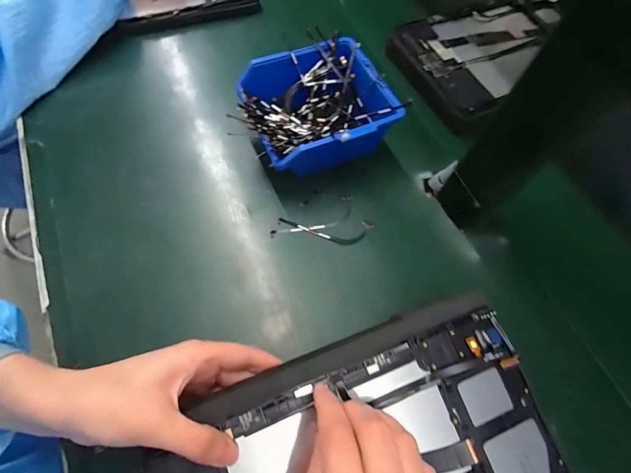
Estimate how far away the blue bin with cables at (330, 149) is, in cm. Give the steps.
Edges: (264, 148), (389, 88)
True size ≈ 13.4 cm
Apparent size = √((389 − 264)² + (148 − 88)²) = 139 px
Focal length ≈ 360 px
Distance = focal length × true size / apparent size = 360 × 13.4 / 139 = 34.7 cm
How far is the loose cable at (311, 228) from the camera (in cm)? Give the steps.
Edges: (269, 235), (352, 208)
True size ≈ 8.1 cm
Apparent size = √((352 − 269)² + (235 − 208)²) = 87 px
Distance = focal length × true size / apparent size = 360 × 8.1 / 87 = 33.5 cm
